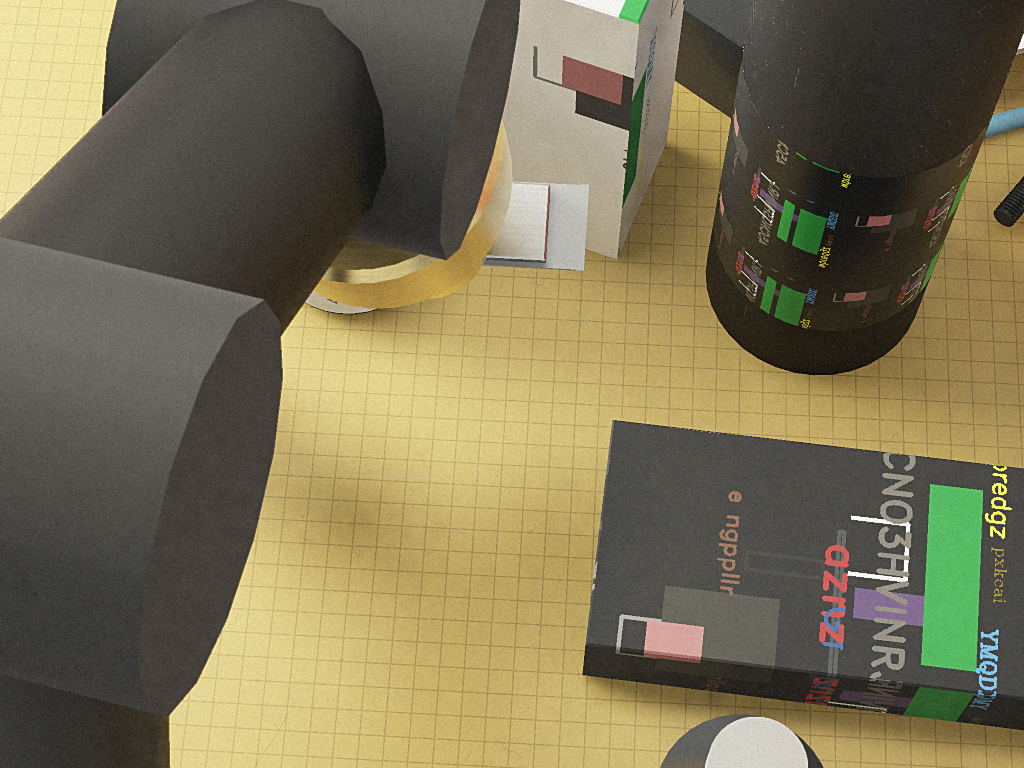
Input: I'd like the distance from the camera to the spot at pixel [777, 448]. Tell me briefly.
Output: Measured from the camera, the spot at pixel [777, 448] is 79.1cm away.
Input: I'd like the distance from the camera to the spot at pixel [818, 620]. Tell me briefly.
Output: Measured from the camera, the spot at pixel [818, 620] is 76.3cm away.
Input: I'd like the distance from the camera to the spot at pixel [643, 169]. Tell me briefly.
Output: Measured from the camera, the spot at pixel [643, 169] is 85.0cm away.
Input: I'd like the distance from the camera to the spot at pixel [58, 8]. Tell me briefly.
Output: Measured from the camera, the spot at pixel [58, 8] is 92.0cm away.
Input: I'd like the distance from the camera to the spot at pixel [548, 495]. Tell me briefly.
Output: Measured from the camera, the spot at pixel [548, 495] is 82.4cm away.
Input: I'd like the distance from the camera to the spot at pixel [1007, 262]. Tell me briefly.
Output: Measured from the camera, the spot at pixel [1007, 262] is 86.7cm away.
